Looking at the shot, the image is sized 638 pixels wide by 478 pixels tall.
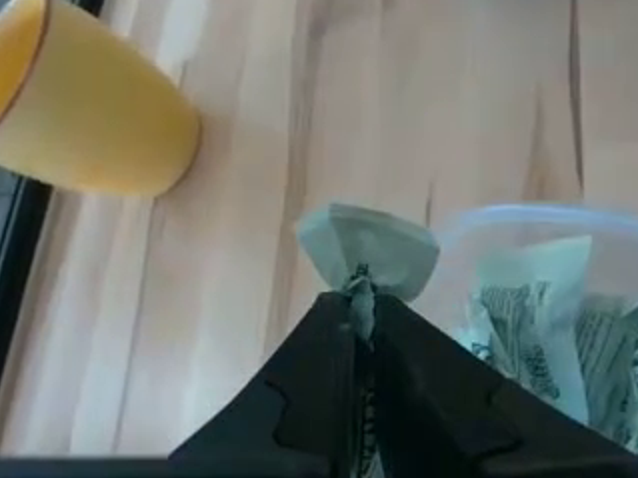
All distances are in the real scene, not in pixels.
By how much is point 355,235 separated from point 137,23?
1.280 feet

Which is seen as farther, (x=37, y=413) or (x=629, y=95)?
(x=37, y=413)

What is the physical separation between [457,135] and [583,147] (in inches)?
1.91

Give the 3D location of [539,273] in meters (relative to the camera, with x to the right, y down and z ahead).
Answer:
(0.052, 0.008, 0.156)

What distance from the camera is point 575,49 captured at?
224 mm

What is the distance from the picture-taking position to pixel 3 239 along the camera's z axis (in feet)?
1.440

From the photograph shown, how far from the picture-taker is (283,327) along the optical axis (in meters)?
0.271

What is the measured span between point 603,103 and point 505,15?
0.194ft

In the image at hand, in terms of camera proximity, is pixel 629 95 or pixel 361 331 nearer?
pixel 361 331

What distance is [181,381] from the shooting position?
11.82 inches

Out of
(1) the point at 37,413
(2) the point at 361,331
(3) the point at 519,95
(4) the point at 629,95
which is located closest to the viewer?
(2) the point at 361,331

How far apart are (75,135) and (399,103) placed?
0.484 ft

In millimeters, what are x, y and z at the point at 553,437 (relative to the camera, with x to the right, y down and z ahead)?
(22, 19, 63)

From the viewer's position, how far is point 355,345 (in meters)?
0.089

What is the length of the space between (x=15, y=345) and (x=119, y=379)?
121 mm

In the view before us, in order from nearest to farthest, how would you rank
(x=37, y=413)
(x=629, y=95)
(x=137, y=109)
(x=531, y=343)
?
(x=531, y=343) < (x=629, y=95) < (x=137, y=109) < (x=37, y=413)

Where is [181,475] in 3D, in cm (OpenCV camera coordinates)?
(-0.7, 1.3, 3.5)

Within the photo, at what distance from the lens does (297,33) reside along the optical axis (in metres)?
0.327

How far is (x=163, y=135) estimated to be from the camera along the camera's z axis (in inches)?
12.93

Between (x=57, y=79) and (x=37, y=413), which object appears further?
(x=37, y=413)

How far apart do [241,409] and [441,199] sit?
0.184 meters

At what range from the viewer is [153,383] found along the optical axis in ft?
1.028

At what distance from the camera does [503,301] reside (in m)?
0.160
